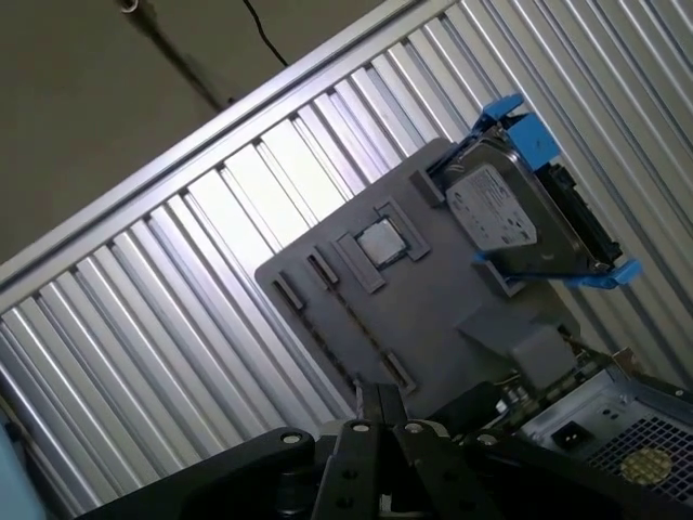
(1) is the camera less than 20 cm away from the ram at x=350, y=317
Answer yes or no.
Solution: No
